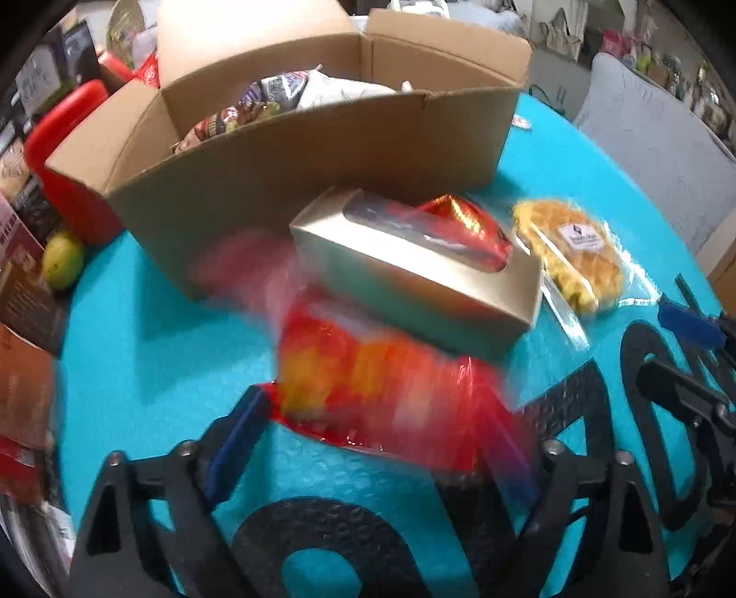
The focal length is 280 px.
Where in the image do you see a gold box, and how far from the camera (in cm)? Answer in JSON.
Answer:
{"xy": [414, 281], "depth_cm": 9.7}

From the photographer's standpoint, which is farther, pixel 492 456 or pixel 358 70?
pixel 358 70

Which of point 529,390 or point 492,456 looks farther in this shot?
point 529,390

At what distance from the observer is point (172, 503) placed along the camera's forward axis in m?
0.044

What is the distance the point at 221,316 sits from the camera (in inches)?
5.49

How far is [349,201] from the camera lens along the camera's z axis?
11.5 centimetres

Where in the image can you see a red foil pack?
(460, 226)

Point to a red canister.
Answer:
(65, 184)

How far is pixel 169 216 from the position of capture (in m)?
0.093

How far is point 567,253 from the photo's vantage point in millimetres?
119

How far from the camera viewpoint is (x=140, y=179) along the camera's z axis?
72 millimetres

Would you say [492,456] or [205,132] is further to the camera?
[205,132]

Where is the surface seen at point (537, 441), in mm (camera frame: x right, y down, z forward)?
(53, 41, 70)

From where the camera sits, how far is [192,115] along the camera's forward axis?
208 millimetres

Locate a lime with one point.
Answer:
[62, 265]

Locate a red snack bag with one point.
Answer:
[391, 391]

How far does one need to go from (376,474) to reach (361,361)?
0.050 m

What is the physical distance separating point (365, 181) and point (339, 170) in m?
0.018

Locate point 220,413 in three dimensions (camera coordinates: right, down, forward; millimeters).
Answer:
(-69, 48, 114)

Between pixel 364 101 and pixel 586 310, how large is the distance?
0.149 m

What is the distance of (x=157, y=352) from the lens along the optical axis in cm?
12.9

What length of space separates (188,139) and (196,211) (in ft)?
0.399
